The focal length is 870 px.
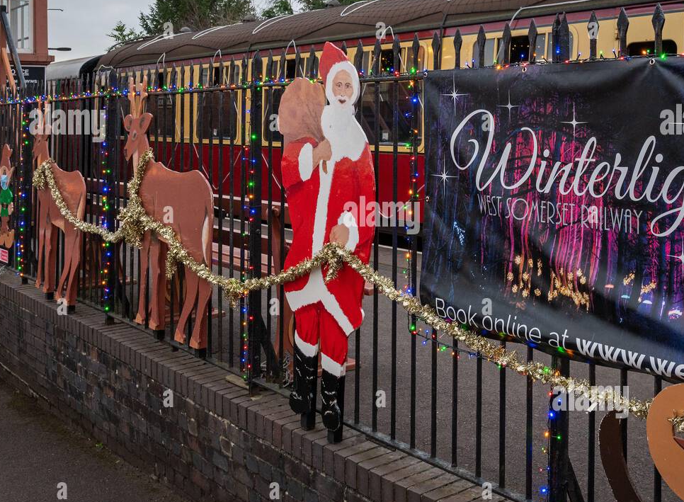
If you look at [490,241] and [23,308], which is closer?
[490,241]

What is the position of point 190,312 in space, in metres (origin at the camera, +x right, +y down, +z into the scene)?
(-0.98, 0.40, 5.65)

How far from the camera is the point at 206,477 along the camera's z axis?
5116 mm

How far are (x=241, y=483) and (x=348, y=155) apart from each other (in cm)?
193

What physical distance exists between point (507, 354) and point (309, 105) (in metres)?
1.61

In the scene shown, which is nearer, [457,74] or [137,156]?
[457,74]

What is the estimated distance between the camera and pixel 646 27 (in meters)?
8.20

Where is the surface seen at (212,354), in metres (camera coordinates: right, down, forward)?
(-0.85, 0.68, 5.80)

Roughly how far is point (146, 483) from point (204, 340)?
101 centimetres

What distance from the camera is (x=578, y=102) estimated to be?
118 inches

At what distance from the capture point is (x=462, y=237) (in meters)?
3.52

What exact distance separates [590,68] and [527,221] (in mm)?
604

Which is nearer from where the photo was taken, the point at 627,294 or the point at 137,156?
the point at 627,294

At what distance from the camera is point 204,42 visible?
15578mm

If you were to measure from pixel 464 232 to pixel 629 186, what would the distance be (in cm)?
83

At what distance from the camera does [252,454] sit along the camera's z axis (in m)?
4.67

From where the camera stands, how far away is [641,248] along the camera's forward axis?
280 centimetres

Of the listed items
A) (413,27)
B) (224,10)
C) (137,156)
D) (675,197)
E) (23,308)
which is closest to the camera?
(675,197)

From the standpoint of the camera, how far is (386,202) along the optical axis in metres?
4.35

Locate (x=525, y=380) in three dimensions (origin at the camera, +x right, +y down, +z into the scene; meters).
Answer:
(1.18, 0.83, 5.52)

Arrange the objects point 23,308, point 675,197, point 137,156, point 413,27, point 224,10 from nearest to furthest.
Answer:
1. point 675,197
2. point 137,156
3. point 23,308
4. point 413,27
5. point 224,10

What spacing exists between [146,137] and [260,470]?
2513 mm

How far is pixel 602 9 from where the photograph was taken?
8655 mm
